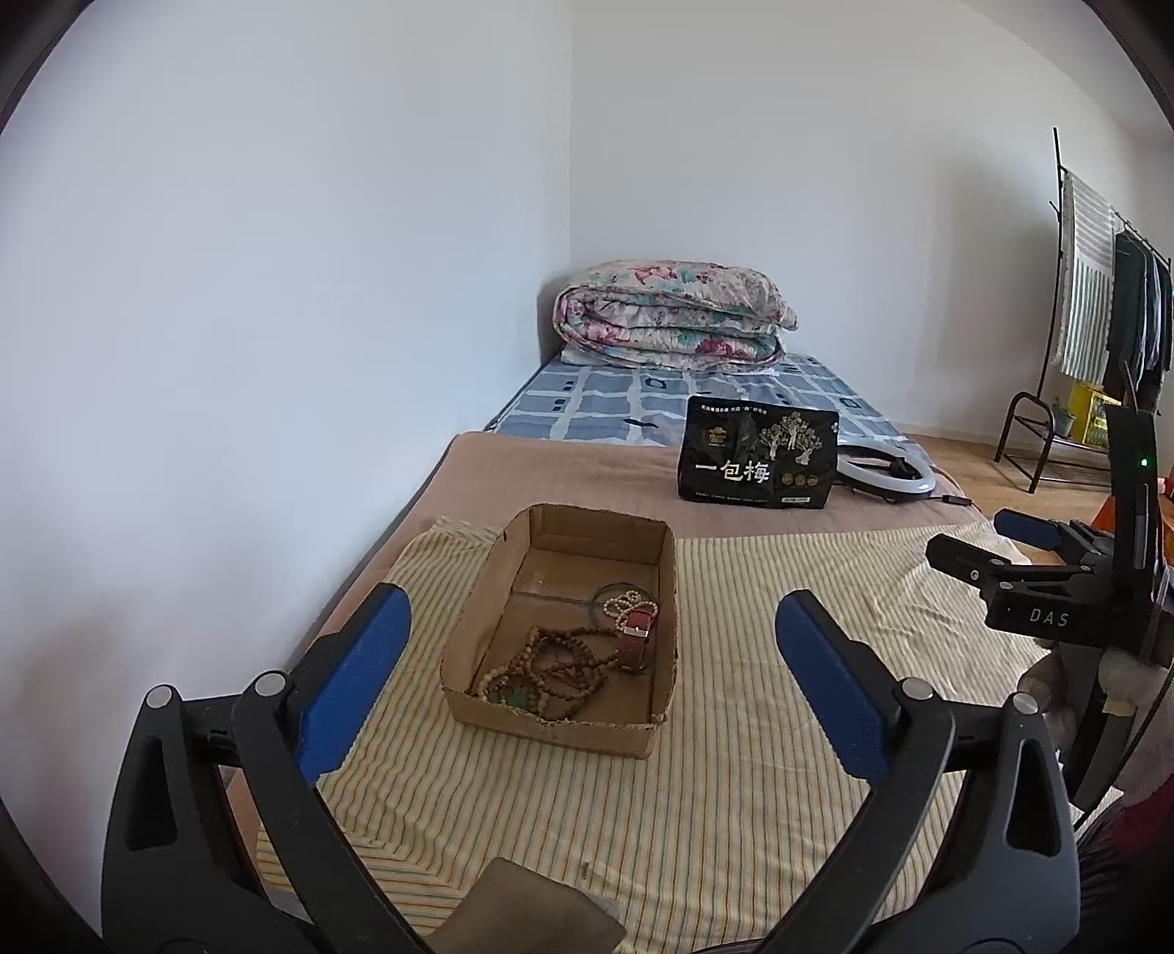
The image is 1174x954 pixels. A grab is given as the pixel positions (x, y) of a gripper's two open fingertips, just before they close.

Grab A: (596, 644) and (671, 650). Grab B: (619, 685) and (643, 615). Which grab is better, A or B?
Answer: B

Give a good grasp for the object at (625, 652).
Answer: [[609, 644], [657, 652]]

